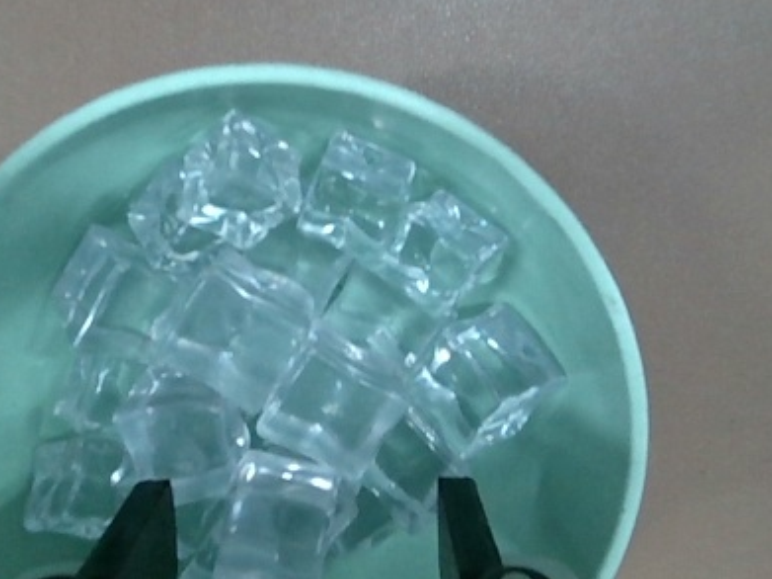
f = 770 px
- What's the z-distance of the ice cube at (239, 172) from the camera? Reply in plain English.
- The ice cube at (239, 172) sits about 148 mm away.
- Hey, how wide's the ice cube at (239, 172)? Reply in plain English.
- About 25 mm, judging by the image.
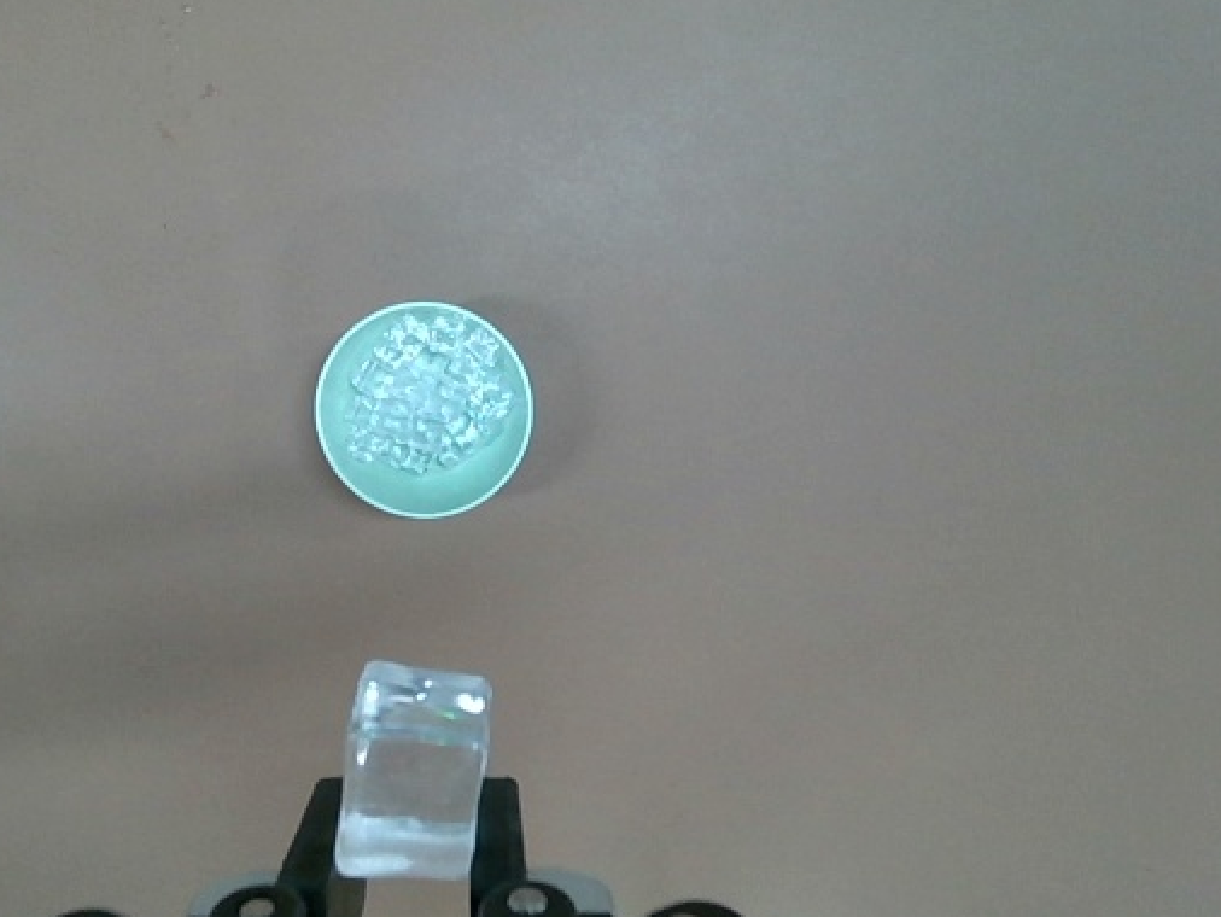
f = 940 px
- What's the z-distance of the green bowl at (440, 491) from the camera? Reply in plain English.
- The green bowl at (440, 491) sits about 601 mm away.
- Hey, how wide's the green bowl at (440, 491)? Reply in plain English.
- About 133 mm, judging by the image.
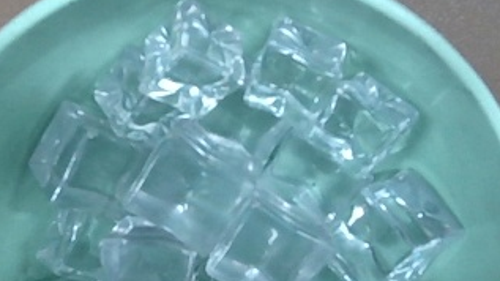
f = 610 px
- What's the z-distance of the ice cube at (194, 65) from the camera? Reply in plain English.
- The ice cube at (194, 65) sits about 139 mm away.
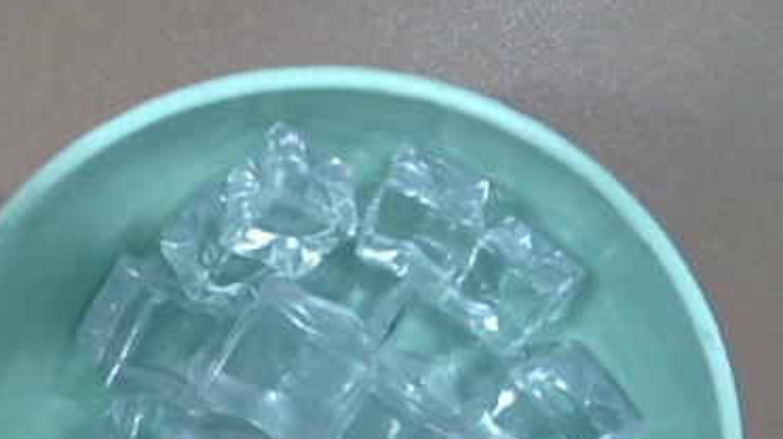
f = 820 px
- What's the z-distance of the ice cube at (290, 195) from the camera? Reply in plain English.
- The ice cube at (290, 195) sits about 143 mm away.
